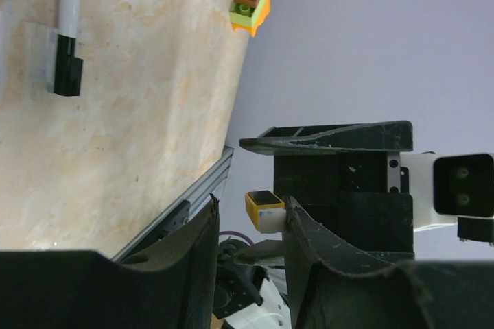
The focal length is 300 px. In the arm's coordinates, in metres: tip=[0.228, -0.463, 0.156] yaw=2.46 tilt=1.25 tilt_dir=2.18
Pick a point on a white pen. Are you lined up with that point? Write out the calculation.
White pen: pixel (68, 64)
Where the gripper would land, going straight down: (24, 127)
Offset right in the image ≈ 0.039 m
Offset up in the image ≈ 0.015 m
Image right, in the arm's axes = (cos(yaw), sin(yaw)) = (cos(2.46), sin(2.46)) = (-0.777, 0.630)
Image up, in the arm's axes = (-sin(yaw), cos(yaw)) = (-0.630, -0.777)
Move = offset right × image right + offset up × image up = 0.039 × (-0.777, 0.630) + 0.015 × (-0.630, -0.777) = (-0.040, 0.013) m
Target = tip + move = (0.228, -0.463) + (-0.040, 0.013) = (0.188, -0.450) m
Length of the move = √((-0.040)² + 0.013²) = 0.042 m
Lined up (within 0.02 m)? 0.042 ≥ 0.02, so no
